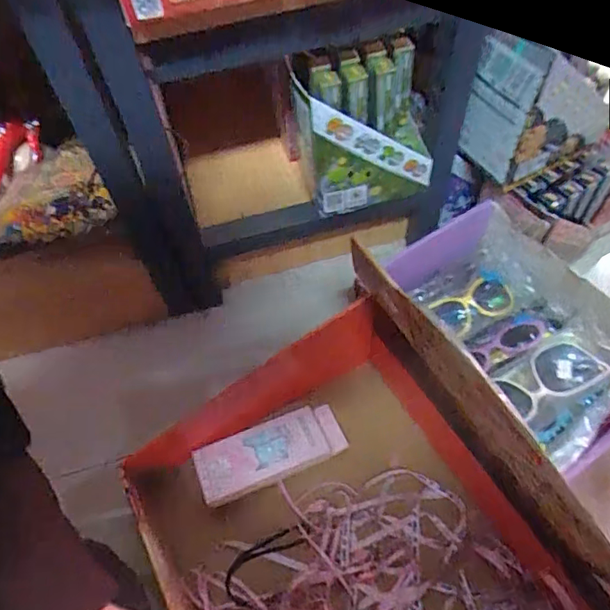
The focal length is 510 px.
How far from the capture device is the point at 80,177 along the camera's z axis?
1.708 ft

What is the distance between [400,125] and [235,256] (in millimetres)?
252

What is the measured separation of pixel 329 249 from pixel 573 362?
33.5 centimetres

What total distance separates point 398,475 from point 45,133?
53.9 centimetres

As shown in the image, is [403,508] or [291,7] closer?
[291,7]

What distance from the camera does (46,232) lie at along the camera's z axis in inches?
21.64

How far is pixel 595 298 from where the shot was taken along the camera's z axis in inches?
21.04

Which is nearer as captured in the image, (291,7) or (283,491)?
(291,7)

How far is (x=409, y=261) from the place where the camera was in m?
0.59

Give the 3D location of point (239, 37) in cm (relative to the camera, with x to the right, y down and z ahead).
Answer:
(-5.5, -22.7, 43.4)

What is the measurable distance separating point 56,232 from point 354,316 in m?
0.33

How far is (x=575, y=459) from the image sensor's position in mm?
488

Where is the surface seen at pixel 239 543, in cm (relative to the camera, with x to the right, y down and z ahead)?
(-6.6, 24.2, 51.9)

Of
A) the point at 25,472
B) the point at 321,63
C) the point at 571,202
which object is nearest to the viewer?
the point at 25,472

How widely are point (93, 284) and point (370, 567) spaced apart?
17.38 inches

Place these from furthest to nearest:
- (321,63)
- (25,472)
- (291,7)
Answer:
(321,63) → (291,7) → (25,472)

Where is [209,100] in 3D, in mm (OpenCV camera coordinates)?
(-112, -238, 597)

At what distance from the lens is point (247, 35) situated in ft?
1.44

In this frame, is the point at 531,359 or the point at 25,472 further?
the point at 531,359

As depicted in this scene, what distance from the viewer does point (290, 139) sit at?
636 mm

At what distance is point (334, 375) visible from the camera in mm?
595

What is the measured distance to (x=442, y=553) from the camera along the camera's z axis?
50.7cm

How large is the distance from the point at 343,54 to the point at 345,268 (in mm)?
248
